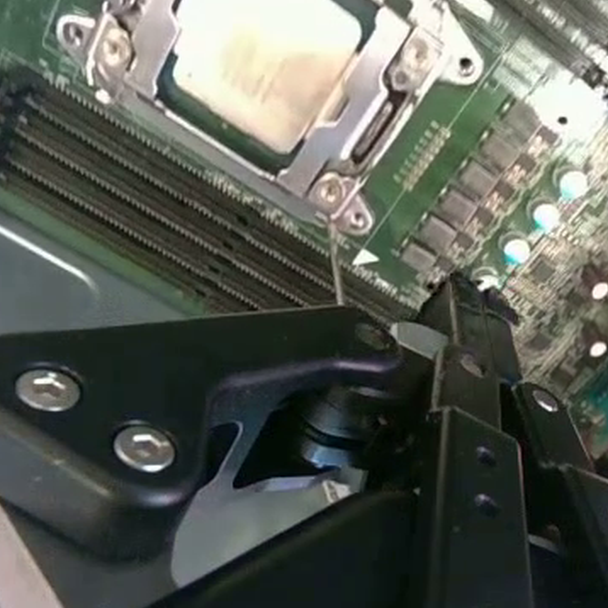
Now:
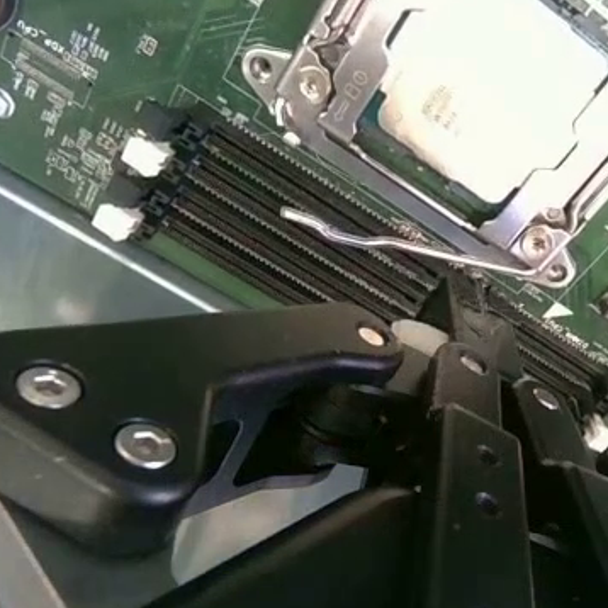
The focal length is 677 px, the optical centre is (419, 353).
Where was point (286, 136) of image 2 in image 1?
[98, 95]
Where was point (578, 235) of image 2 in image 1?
[366, 183]
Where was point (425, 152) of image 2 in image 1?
[220, 107]
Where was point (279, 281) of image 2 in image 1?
[111, 230]
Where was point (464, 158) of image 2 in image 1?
[253, 112]
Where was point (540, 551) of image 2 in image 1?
on the gripper
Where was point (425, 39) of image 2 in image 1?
[205, 6]
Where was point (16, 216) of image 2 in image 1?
out of view
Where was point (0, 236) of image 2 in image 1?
out of view
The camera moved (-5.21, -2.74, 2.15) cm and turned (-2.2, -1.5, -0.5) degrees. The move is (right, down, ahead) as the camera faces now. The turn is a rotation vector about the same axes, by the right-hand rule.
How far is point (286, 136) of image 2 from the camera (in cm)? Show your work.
Same point in image 1: (98, 95)
Lens distortion: small
Corrected for the turn = (98, 95) rotated by (2.2, 1.5, 0.5) degrees = (117, 65)
Disparity in x = 117 - 286 = -169 px
Pixels from centre = 117 - 419 = -302 px
Depth = (focal length * move right - pixels from centre * move ahead) / disparity = (677 * (-5.21) - (-302) * 2.15) / (-169) = (-3527.17 - (-649.3)) / (-169) = -2877.87 / (-169) = 17.0 cm
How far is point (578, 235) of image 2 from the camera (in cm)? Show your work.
Same point in image 1: (366, 183)
Lens distortion: small
Corrected for the turn = (366, 183) rotated by (2.2, 1.5, 0.5) degrees = (385, 155)
Disparity in x = 385 - 578 = -193 px
Pixels from centre = 385 - 419 = -34 px
Depth = (focal length * move right - pixels from centre * move ahead) / disparity = (677 * (-5.21) - (-34) * 2.15) / (-193) = (-3527.17 - (-73.1)) / (-193) = -3454.07 / (-193) = 17.9 cm
